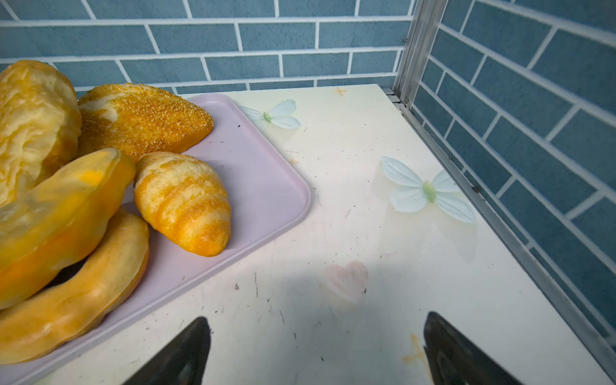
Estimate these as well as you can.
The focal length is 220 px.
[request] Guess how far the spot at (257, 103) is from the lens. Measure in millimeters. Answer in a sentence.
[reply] In this image, the depth of the spot at (257, 103) is roughly 352 mm.
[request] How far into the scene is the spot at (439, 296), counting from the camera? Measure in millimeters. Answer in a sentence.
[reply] In this image, the depth of the spot at (439, 296) is roughly 173 mm.
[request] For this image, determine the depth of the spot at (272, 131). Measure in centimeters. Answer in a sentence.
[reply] The distance from the camera to the spot at (272, 131) is 30.6 cm.
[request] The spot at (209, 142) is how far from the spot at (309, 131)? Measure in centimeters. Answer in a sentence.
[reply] As the crow flies, the spot at (309, 131) to the spot at (209, 142) is 13.5 cm.
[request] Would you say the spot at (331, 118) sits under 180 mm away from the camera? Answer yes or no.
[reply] no
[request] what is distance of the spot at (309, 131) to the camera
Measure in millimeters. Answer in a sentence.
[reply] Looking through the camera, the spot at (309, 131) is about 311 mm away.
